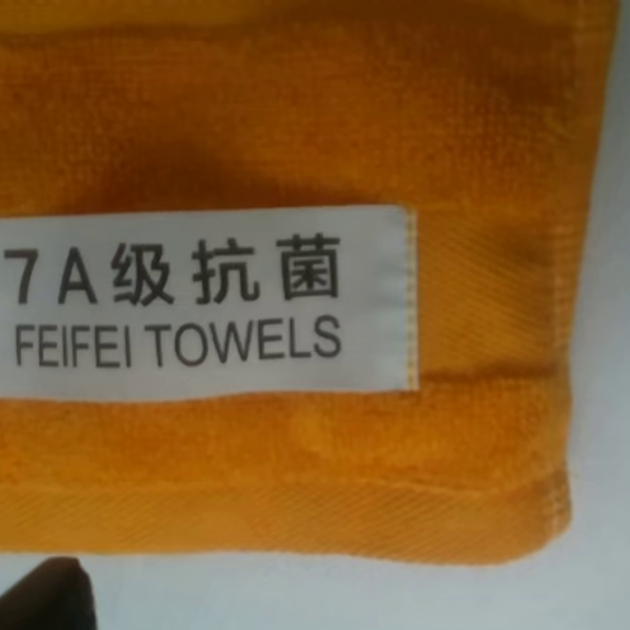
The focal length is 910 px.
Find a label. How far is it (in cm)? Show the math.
Position in the image: (182, 302)
Endpoints: (175, 211), (181, 399)
Size in the image = sqrt((181 - 175)**2 + (399 - 211)**2) = 188 px
Physical size ~ 3.0 cm
Distance from the camera = focal length * physical size / size in the image = 910 * 3.0 / 188 = 14.5 cm
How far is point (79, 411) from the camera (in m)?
0.16
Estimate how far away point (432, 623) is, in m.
0.18
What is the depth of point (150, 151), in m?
0.15
